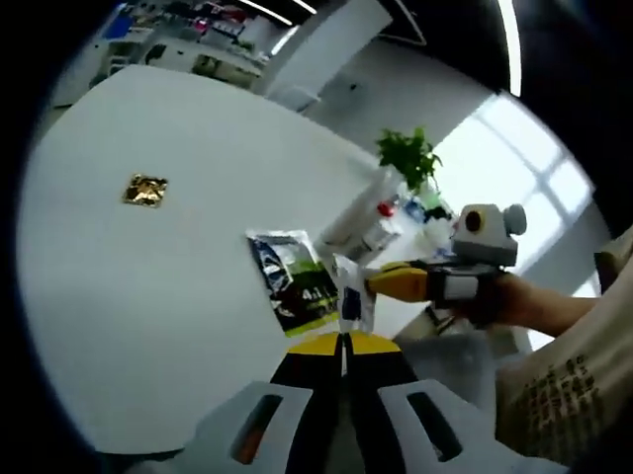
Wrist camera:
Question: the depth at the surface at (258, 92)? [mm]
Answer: 1995 mm

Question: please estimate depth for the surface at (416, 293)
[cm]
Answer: 15.9 cm

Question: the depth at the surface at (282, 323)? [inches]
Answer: 9.1 in

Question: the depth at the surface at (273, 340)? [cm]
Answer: 20.9 cm

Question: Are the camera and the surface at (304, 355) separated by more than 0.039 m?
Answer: yes

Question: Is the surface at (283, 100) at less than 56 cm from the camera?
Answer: no

